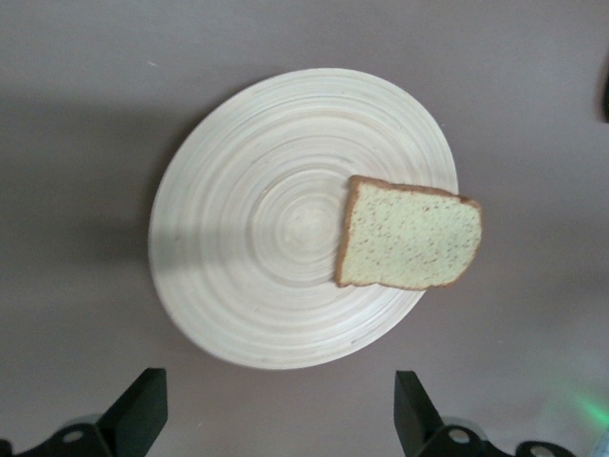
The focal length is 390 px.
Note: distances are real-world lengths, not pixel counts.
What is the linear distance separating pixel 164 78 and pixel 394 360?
0.44 m

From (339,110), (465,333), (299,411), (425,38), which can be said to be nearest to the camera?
(339,110)

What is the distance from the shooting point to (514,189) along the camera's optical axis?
1.556ft

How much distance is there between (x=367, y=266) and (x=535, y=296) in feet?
1.14

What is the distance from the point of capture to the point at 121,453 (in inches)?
4.52

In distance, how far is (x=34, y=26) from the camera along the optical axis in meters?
0.26

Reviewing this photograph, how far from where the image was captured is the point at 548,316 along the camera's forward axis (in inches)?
24.29

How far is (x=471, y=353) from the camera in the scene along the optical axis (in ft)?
1.91

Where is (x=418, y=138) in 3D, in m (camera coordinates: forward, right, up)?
(0.360, 0.107, 0.084)

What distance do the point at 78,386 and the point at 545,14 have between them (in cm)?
59.6

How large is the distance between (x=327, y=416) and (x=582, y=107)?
508mm

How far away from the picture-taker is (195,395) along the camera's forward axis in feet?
1.41

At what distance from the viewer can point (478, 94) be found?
0.40 metres

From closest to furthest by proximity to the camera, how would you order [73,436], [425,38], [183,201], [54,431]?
[73,436] < [183,201] < [425,38] < [54,431]

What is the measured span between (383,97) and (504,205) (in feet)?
0.82

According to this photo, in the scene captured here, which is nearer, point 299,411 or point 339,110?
point 339,110

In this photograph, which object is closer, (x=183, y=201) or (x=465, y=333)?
(x=183, y=201)

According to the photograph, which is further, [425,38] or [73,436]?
[425,38]

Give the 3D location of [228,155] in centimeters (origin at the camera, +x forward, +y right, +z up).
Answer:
(31.1, -6.1, 5.9)

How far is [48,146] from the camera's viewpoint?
0.937ft

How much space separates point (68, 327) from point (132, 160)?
16.6 cm

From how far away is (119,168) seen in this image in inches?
12.18

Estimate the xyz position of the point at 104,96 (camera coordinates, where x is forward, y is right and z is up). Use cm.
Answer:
(28.6, -14.8, 9.8)
